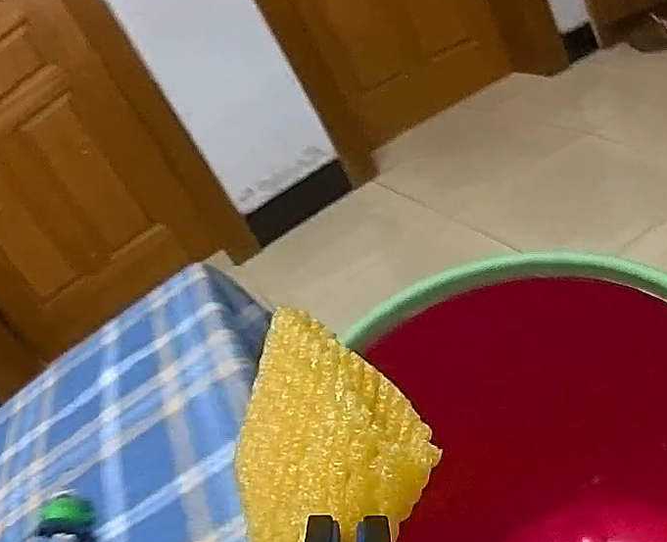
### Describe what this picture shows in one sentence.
A bumpy yellow object is held up by dark gripper tips beside a red container with a green rim and a blue plaid cloth, with wooden doors and a tiled floor behind.

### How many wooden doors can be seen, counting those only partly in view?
Two doors

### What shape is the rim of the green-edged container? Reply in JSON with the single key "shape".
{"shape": "round"}

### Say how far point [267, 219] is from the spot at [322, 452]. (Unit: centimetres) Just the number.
179.3

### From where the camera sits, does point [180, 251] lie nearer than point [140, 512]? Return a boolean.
False

